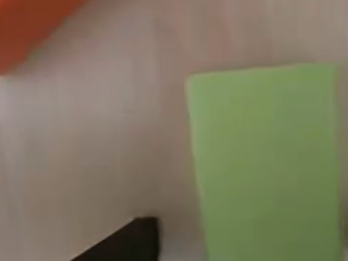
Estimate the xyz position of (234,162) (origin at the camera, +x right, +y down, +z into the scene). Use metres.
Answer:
(0.012, 0.007, 0.091)

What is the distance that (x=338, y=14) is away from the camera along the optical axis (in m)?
0.10

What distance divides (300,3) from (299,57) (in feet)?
0.04

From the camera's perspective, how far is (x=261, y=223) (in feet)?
0.30

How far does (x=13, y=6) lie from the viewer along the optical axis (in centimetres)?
8.0

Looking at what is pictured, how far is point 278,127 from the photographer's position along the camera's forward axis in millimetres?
90

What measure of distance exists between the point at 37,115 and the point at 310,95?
0.06 metres

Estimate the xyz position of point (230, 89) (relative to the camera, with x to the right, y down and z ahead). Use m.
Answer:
(0.011, -0.008, 0.089)

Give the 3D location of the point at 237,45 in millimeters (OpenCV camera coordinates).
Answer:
(15, -19, 105)

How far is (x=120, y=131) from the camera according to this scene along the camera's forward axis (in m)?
0.11

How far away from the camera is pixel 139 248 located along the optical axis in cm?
8.9

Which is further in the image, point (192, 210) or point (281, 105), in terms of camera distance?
point (192, 210)

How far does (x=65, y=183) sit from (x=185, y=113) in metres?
0.03

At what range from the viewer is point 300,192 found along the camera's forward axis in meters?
0.09

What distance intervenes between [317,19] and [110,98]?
51 millimetres

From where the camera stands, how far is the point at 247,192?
0.09m

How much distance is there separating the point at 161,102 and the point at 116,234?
0.03 meters

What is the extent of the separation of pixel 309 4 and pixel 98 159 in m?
0.06

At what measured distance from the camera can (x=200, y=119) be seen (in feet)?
0.29
